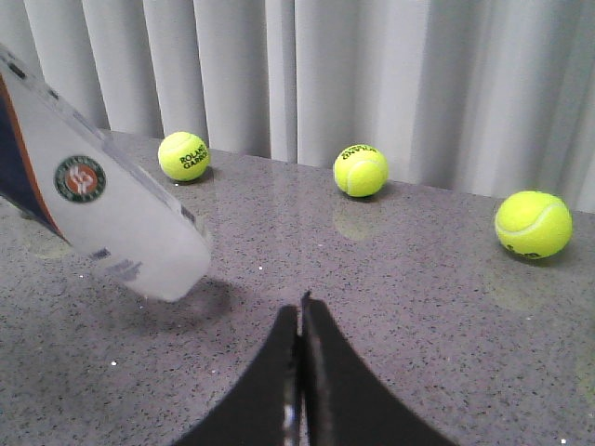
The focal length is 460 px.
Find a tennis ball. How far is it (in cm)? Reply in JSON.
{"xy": [534, 220], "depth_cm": 43.8}
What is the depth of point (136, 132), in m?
0.843
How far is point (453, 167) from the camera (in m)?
0.636
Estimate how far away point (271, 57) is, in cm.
64.6
